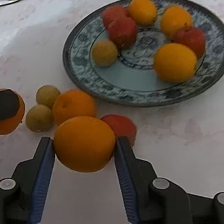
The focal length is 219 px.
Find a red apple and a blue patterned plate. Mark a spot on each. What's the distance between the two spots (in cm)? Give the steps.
Red apple: pixel (124, 126), depth: about 14.7 cm
Blue patterned plate: pixel (219, 67), depth: about 16.3 cm
Difference across the image: about 10.0 cm
Depth difference = 16.3 - 14.7 = 1.6 cm
Straight-line distance = sqrt(difference across the image^2 + depth difference^2) = sqrt(10.0^2 + 1.6^2) = 10.1 cm
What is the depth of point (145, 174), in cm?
8.6
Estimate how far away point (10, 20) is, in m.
0.381
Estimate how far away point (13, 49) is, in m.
0.303
